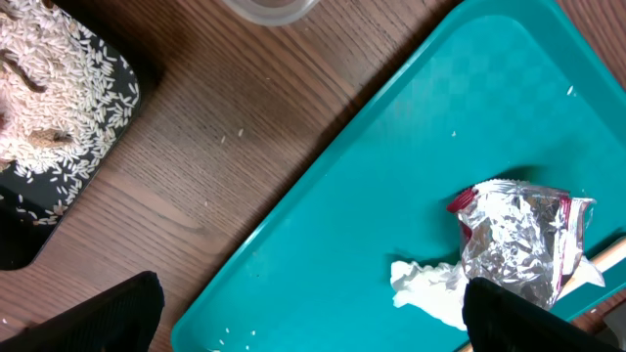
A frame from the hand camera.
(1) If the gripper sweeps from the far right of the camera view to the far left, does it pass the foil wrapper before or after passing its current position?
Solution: before
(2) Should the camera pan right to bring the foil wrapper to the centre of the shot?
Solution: yes
